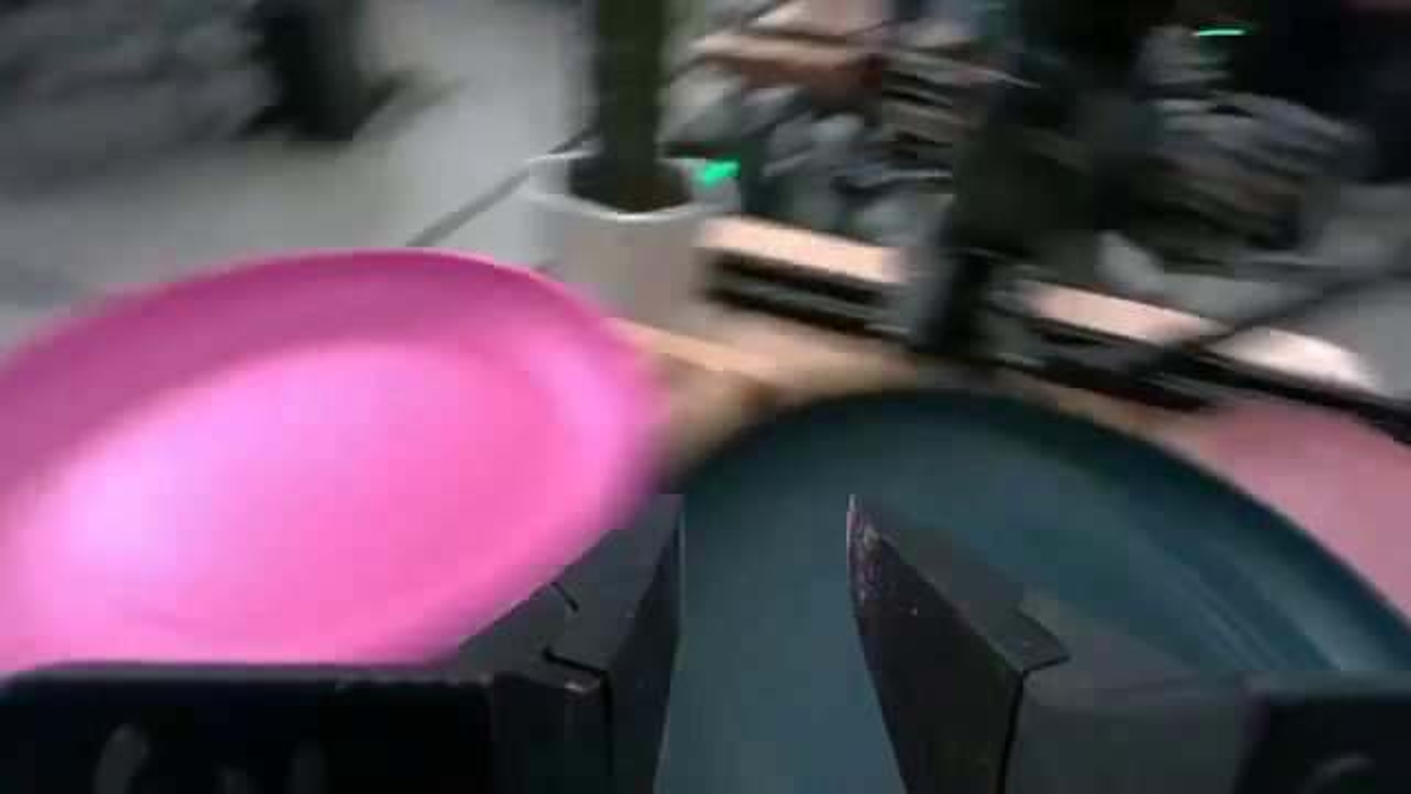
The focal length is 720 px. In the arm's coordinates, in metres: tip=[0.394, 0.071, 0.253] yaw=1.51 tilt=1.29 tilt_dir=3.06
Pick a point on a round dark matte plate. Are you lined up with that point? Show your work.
Round dark matte plate: at (1110, 526)
Going straight down, the gripper lands at: (738, 771)
Gap right in the image ~ 0.111 m
Gap up in the image ~ 0.071 m
Image right, in the arm's axes = (cos(yaw), sin(yaw)) = (cos(1.51), sin(1.51)) = (0.061, 0.998)
Image up, in the arm's axes = (-sin(yaw), cos(yaw)) = (-0.998, 0.061)
Move = gap right * image right + gap up * image up = 0.111 * (0.061, 0.998) + 0.071 * (-0.998, 0.061) = (-0.064, 0.115) m
New position = tip + move = (0.394, 0.071) + (-0.064, 0.115) = (0.330, 0.186) m
Distance to move = sqrt((-0.064)**2 + 0.115**2) = 0.132 m
Lined up (within 0.02 m)? 0.132 >= 0.02, so no
